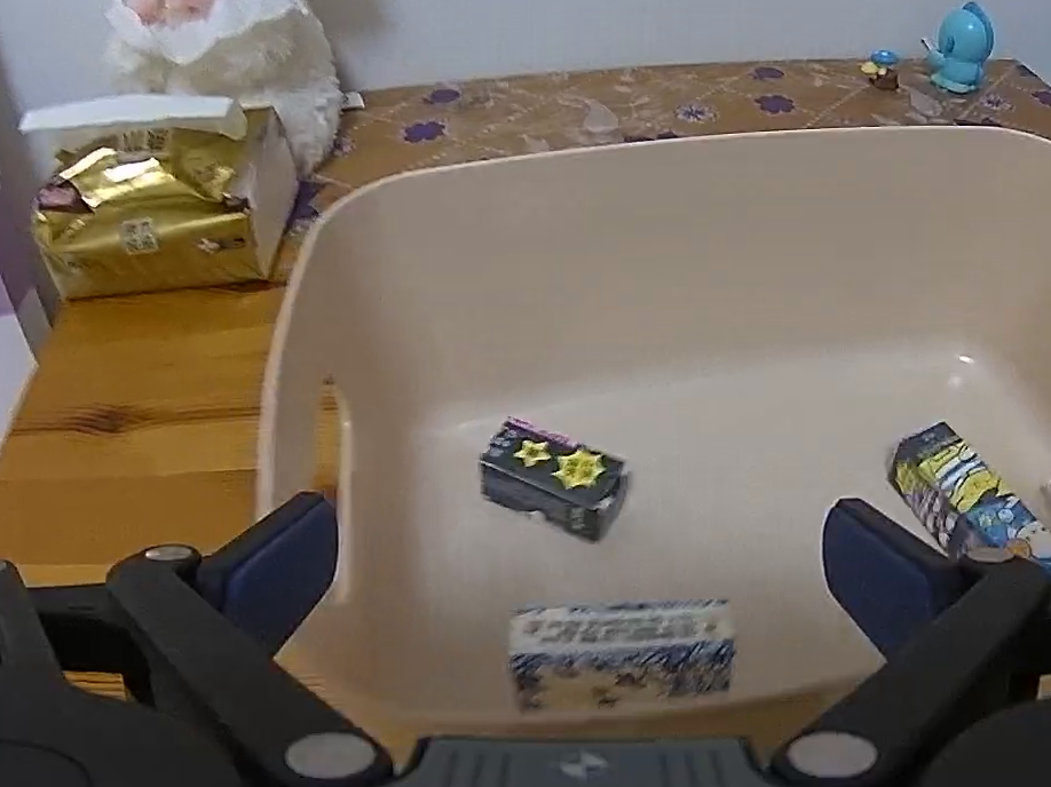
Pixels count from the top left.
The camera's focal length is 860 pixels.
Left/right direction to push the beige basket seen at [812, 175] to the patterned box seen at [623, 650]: left.
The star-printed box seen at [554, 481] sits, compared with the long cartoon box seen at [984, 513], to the left in the photo.
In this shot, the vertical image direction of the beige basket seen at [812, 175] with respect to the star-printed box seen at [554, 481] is up.
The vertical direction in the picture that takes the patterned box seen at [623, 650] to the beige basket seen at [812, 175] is up.
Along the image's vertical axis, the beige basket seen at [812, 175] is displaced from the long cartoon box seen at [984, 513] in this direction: up.
